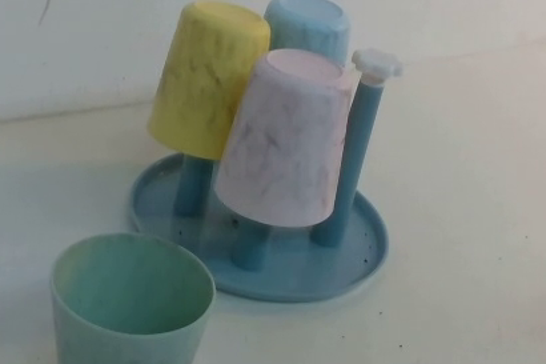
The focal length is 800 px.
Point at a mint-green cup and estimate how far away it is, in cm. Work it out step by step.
Location: (129, 338)
Endpoints: (56, 339), (200, 339)
Size in pixels = 200 − 56 = 144 px
True size ≈ 6.4 cm
Depth = focal length × true size ÷ size in pixels = 800 × 6.4 ÷ 144 = 35.6 cm
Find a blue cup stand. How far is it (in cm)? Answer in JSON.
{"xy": [369, 250], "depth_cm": 55.2}
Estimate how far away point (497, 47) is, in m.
0.862
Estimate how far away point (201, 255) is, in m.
0.520
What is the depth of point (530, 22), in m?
0.865
